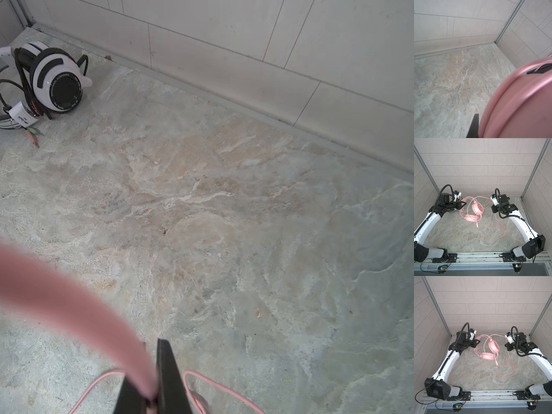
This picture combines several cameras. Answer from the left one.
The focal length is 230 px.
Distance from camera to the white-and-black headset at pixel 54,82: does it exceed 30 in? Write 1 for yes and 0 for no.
0
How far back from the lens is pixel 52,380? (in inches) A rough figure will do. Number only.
11
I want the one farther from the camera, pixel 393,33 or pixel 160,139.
pixel 160,139
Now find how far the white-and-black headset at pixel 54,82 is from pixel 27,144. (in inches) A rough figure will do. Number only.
5
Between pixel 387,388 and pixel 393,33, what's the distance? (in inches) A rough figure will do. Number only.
16
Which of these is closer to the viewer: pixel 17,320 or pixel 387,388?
pixel 17,320
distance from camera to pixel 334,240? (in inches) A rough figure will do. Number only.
16
